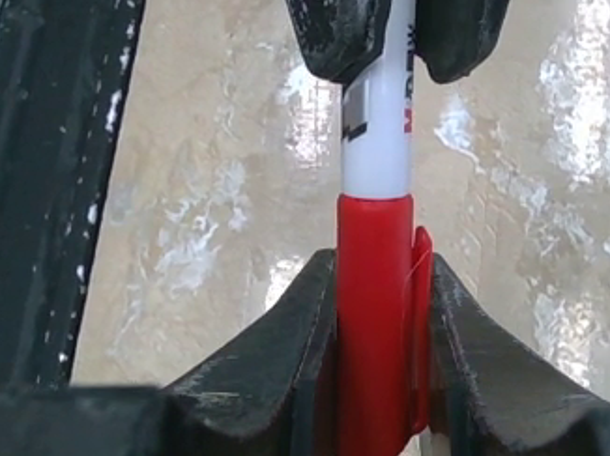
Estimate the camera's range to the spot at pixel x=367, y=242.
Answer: 10.2 cm
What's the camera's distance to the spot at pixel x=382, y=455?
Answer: 11.1 cm
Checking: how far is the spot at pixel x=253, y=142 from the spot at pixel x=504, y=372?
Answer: 22.9 cm
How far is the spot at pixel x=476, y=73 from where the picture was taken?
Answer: 29.3 cm
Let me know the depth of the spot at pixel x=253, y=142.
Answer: 30.6 cm
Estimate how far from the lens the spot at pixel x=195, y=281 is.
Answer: 30.1 cm
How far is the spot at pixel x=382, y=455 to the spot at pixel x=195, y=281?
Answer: 19.8 cm
